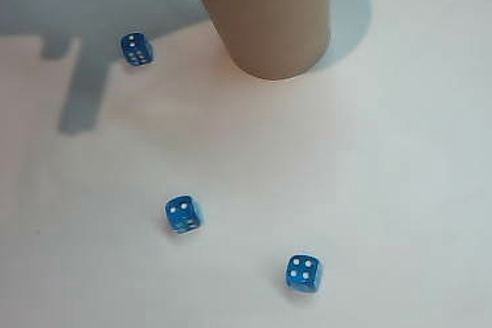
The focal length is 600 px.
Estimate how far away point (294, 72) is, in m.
0.29
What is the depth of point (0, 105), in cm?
30.5
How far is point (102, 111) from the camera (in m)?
0.30
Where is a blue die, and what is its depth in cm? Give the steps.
Location: (304, 267)
Opposite edges: (303, 255), (303, 291)
Size in the image = 291 - 255 = 36 px
True size ≈ 1.4 cm
Distance = focal length · true size / size in the image = 600 · 1.4 / 36 = 23.3 cm
